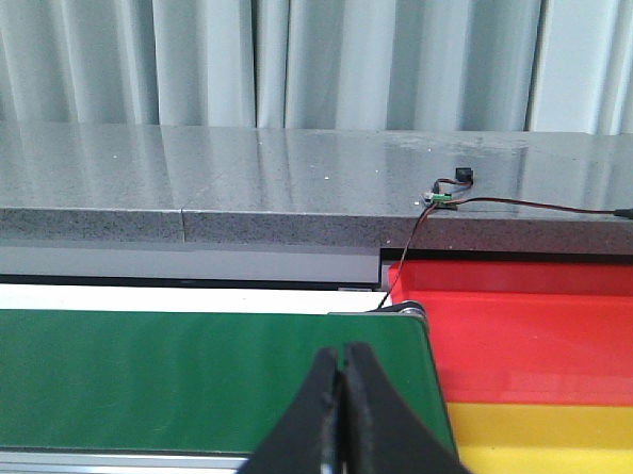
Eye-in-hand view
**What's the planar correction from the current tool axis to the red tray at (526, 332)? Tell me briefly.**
You'd move 7.2 inches right and 7.7 inches down.

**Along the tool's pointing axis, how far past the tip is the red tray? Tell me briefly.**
That'd be 14.2 inches.

